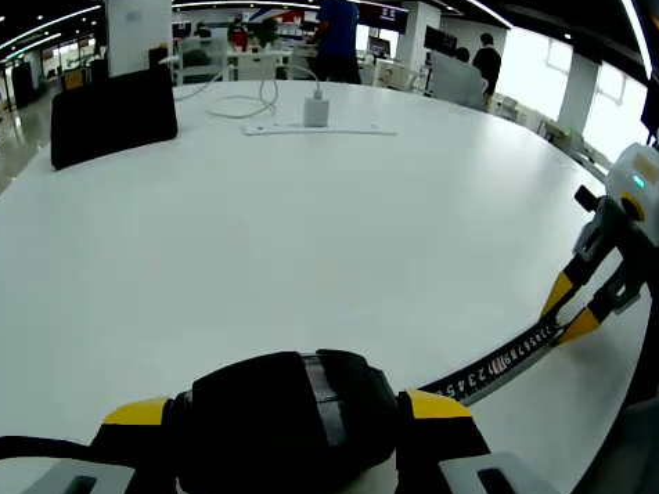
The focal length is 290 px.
Q: If I'm looking through this camera, how far away is point (313, 375)?
A: 1.3 inches
B: 2.9 inches
C: 1.9 inches
D: 4.3 inches
A: B
Q: Point (456, 229) or point (130, 383), which one's closer?
A: point (456, 229)
B: point (130, 383)
A: B
Q: From where this photo was taken, how far away is point (410, 238)?
A: 21.5 inches
B: 11.1 inches
A: B
